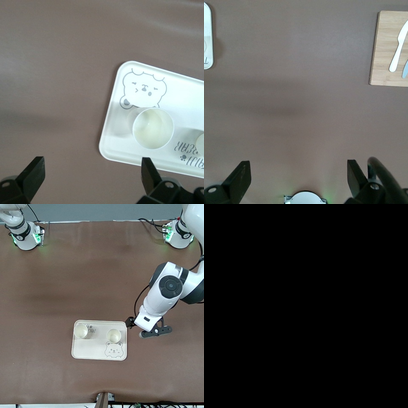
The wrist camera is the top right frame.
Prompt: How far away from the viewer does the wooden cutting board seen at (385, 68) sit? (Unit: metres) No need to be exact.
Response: 0.56 metres

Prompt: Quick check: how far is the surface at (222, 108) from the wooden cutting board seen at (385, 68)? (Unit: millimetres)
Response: 616 millimetres

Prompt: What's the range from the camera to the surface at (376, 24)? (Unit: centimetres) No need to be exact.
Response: 54 centimetres

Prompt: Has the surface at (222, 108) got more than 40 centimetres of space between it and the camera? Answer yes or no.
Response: yes

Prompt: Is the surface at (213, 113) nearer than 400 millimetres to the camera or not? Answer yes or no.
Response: no

